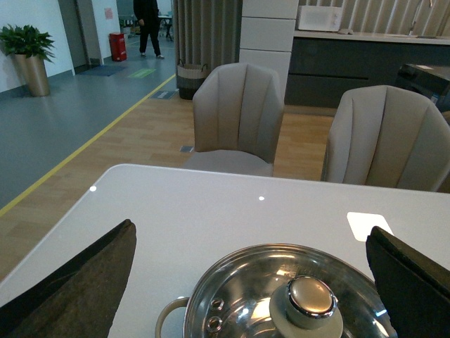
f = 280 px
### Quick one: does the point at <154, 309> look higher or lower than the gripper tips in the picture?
lower

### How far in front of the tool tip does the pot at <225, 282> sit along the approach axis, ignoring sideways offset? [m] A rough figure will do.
0.15

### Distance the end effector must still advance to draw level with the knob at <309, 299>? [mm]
87

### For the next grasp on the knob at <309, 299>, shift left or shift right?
right

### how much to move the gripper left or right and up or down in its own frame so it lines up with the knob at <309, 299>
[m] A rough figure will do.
0.07 to the right; 0.16 down

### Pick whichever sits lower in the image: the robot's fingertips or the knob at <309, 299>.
the knob at <309, 299>

